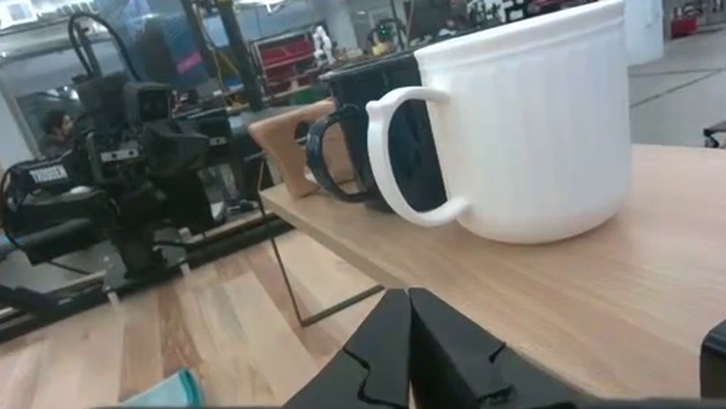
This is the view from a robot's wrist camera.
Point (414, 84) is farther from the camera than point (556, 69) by 8.4 cm.
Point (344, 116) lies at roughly 27.2 cm from the camera.
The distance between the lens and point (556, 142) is 18.1 cm.
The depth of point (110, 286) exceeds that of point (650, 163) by 42.9 cm.
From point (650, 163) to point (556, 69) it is 13.4 cm.
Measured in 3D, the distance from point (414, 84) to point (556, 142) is 9.7 cm.
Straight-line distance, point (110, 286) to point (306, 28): 418.1 cm.
